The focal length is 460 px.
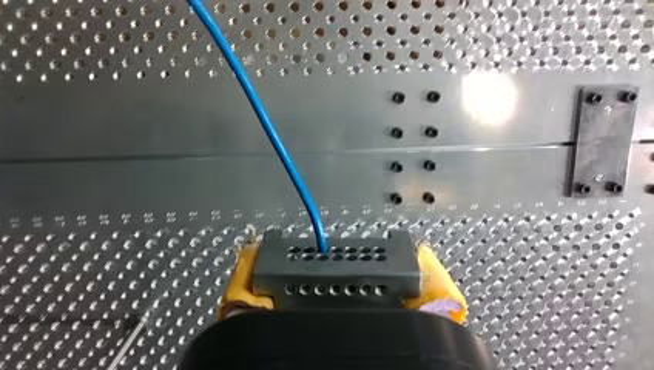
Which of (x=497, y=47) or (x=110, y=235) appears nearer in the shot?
(x=497, y=47)

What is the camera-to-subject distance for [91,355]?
1.506 ft

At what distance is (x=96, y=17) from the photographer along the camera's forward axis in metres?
0.379

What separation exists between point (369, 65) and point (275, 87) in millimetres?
82

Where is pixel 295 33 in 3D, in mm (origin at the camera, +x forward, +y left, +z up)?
(388, 28, 138)

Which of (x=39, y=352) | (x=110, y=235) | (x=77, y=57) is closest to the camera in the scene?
(x=77, y=57)

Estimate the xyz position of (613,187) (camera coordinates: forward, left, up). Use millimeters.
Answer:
(425, -259, 10)

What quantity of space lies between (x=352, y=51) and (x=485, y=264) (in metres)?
0.235

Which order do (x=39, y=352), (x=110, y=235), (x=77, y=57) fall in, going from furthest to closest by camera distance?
1. (x=39, y=352)
2. (x=110, y=235)
3. (x=77, y=57)

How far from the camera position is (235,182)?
1.374 feet

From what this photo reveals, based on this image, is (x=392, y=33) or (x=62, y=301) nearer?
(x=392, y=33)

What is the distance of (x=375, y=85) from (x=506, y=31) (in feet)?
0.387

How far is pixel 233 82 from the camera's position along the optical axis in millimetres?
396

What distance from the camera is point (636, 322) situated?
0.471 meters

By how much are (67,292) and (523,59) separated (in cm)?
46.4

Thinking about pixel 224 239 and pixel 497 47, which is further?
pixel 224 239

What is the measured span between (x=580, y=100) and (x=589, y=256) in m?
0.151

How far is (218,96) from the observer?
39.9 centimetres

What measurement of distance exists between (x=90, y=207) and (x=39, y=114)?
0.290ft

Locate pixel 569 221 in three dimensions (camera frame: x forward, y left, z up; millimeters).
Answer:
(440, -227, -22)

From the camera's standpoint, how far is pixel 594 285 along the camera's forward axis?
18.08 inches

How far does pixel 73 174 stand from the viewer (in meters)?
0.412

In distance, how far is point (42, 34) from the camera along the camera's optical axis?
381mm
